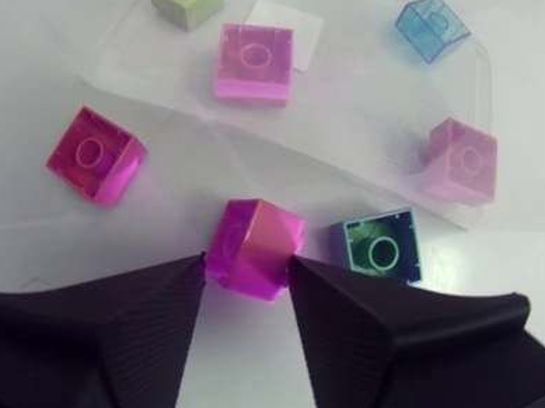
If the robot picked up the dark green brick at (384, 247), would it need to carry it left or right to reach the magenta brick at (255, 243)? Left.
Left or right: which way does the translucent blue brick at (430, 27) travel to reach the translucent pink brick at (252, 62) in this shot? Left.
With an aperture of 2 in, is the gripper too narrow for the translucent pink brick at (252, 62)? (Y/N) N.
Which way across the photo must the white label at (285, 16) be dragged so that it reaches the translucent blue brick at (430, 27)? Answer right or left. Right.
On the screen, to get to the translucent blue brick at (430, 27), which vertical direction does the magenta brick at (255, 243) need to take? Up.
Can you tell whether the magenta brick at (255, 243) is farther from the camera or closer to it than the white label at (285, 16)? Closer.
